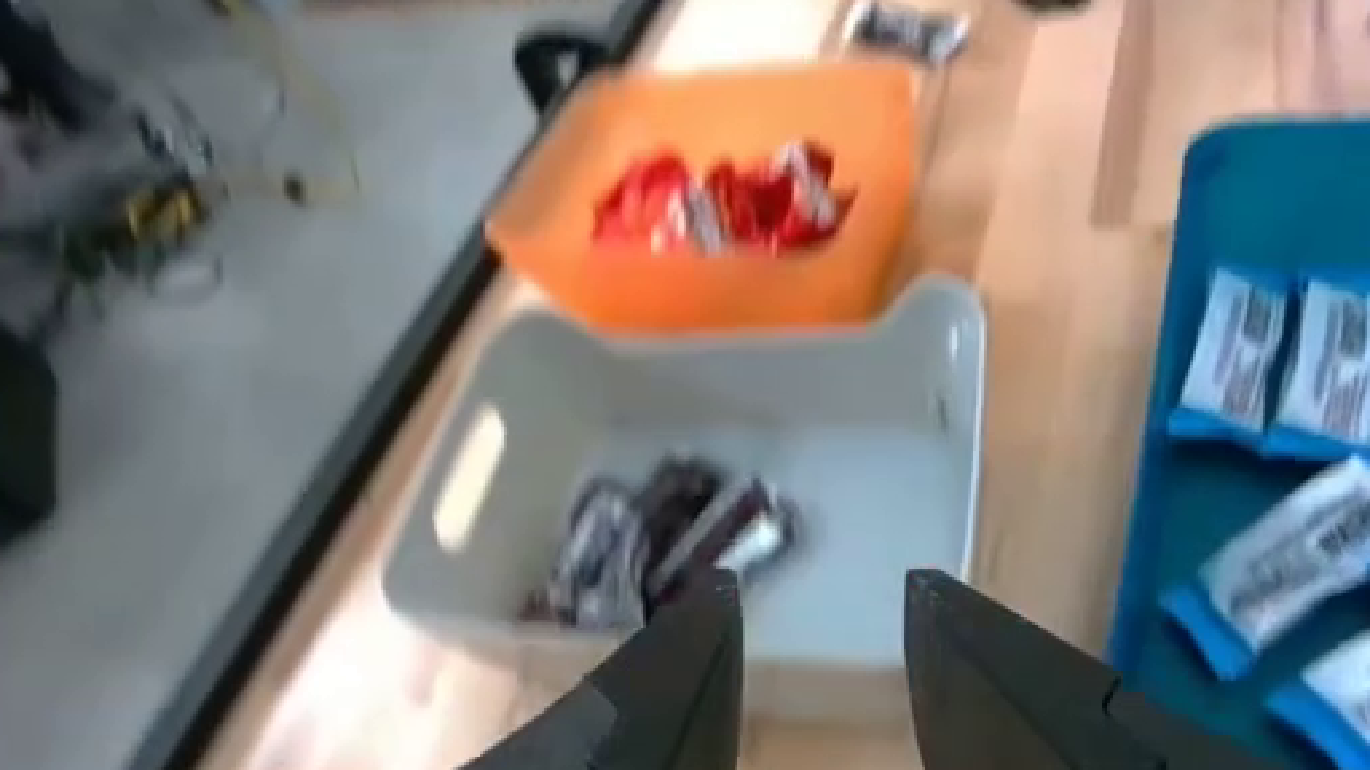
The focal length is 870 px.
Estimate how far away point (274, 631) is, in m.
0.394
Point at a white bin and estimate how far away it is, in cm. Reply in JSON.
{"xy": [835, 414], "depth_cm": 35.7}
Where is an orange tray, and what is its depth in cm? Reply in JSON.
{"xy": [840, 105], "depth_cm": 41.6}
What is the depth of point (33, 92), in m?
2.817
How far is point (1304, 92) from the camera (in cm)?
40.0
